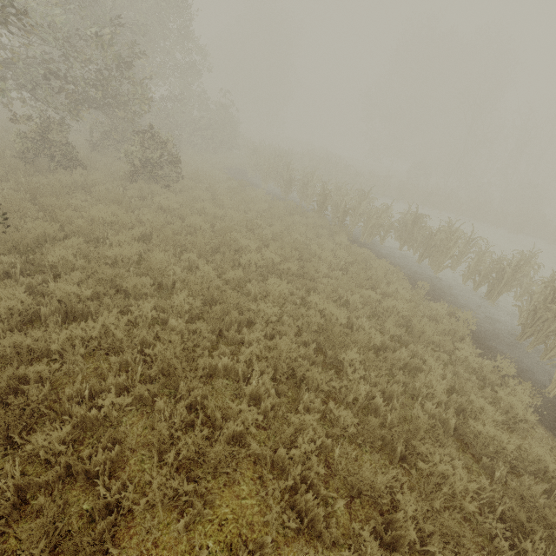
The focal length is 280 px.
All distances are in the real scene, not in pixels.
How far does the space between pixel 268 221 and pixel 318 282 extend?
4.30m

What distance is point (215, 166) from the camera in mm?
18703

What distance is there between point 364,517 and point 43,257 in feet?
22.7

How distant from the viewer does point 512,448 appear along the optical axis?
154 inches

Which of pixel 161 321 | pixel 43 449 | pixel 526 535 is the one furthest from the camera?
pixel 161 321

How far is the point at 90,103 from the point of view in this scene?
12.0 metres

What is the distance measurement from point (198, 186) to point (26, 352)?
10.3m

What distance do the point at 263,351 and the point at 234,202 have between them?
8651 mm

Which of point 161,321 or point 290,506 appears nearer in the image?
point 290,506

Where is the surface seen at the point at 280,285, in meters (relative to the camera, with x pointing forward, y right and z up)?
(6.71, 0.05, -0.18)

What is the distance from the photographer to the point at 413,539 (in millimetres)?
2975

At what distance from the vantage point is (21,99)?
1044 centimetres

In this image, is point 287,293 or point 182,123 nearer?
point 287,293

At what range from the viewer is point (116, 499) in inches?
114

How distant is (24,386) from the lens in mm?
3484

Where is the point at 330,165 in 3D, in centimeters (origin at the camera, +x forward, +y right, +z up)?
(2389, 452, 967)

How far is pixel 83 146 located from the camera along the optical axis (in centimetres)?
1508

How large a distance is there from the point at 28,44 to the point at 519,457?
13406 mm

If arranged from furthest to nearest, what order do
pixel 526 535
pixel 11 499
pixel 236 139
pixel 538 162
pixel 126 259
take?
pixel 538 162 → pixel 236 139 → pixel 126 259 → pixel 526 535 → pixel 11 499

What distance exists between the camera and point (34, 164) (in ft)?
34.6

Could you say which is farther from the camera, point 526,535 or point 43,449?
point 526,535
